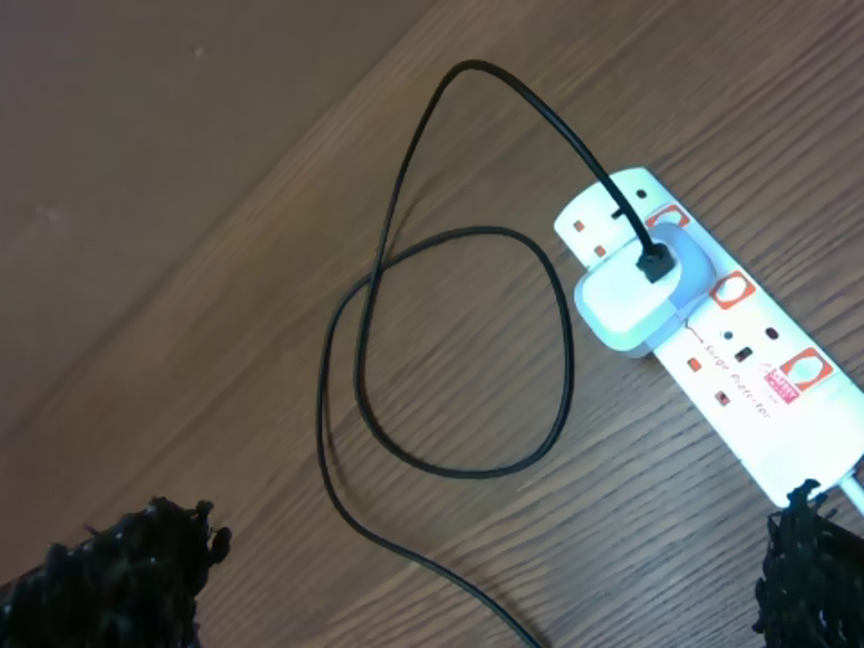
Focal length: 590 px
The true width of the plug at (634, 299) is 2.7 inches.
